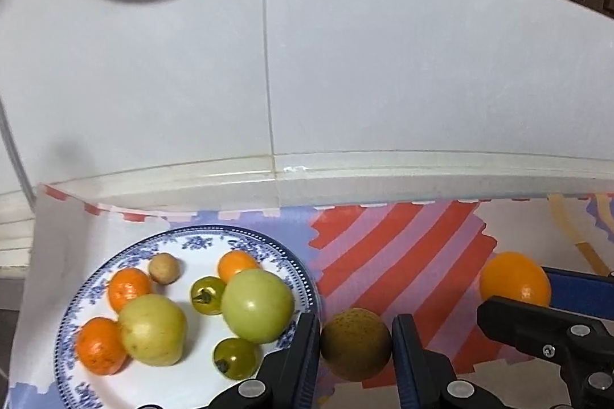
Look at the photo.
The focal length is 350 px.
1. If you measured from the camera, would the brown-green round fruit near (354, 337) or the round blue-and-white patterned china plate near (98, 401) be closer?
brown-green round fruit
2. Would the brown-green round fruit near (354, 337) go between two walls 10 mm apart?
no
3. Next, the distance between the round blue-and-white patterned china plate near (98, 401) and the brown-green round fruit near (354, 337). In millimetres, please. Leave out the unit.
193
